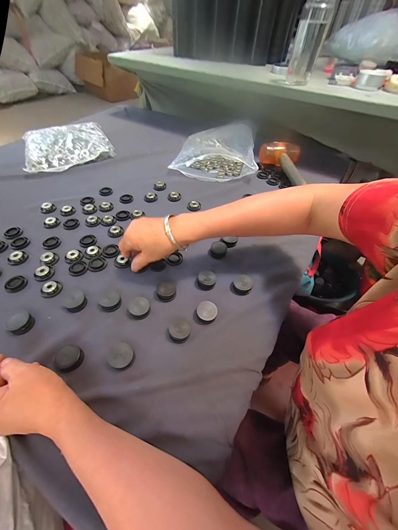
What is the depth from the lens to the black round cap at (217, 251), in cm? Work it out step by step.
Opposite edges: (209, 250), (227, 250)
Physical size parallel to the image plane ≈ 3.7 cm
Size in the image = 227 - 209 = 18 px
Focal length ≈ 220 px
Distance from the camera = focal length × physical size / size in the image = 220 × 3.7 / 18 = 45.2 cm
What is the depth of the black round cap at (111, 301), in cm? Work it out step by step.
Opposite edges: (98, 302), (121, 302)
Physical size parallel to the image plane ≈ 3.8 cm
Size in the image = 121 - 98 = 23 px
Distance from the camera = focal length × physical size / size in the image = 220 × 3.8 / 23 = 36.3 cm
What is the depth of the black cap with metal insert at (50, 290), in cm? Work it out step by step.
Opposite edges: (40, 288), (62, 288)
Physical size parallel to the image plane ≈ 3.8 cm
Size in the image = 62 - 40 = 22 px
Distance from the camera = focal length × physical size / size in the image = 220 × 3.8 / 22 = 38.0 cm
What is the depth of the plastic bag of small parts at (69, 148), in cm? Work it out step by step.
Opposite edges: (24, 157), (113, 145)
Physical size parallel to the image plane ≈ 27.9 cm
Size in the image = √((113 - 24)² + (157 - 145)²) = 90 px
Distance from the camera = focal length × physical size / size in the image = 220 × 27.9 / 90 = 68.2 cm
